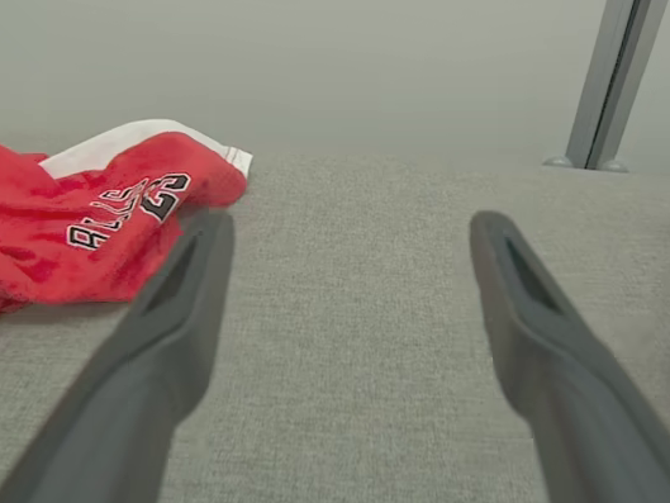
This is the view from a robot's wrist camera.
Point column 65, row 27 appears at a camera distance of 708 mm.
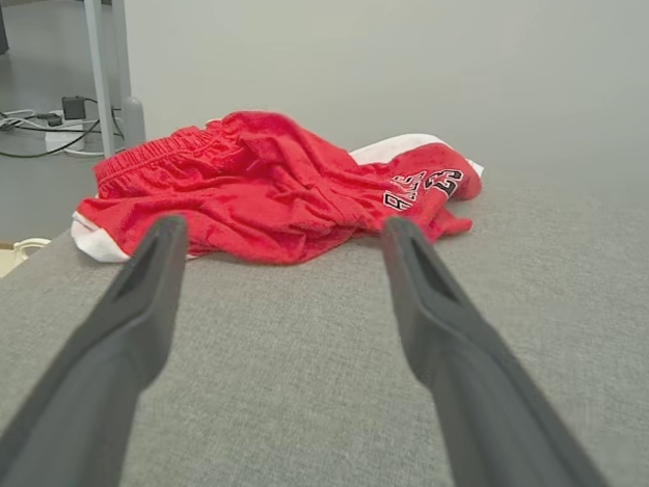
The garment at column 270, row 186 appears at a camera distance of 395 mm.
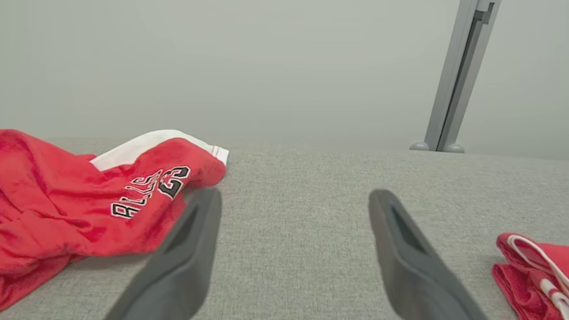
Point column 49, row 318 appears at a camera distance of 227 mm.
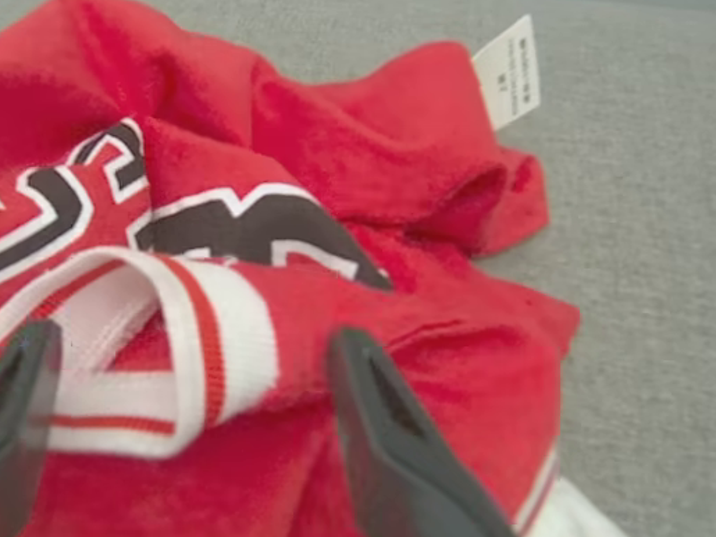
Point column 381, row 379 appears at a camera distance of 94 mm.
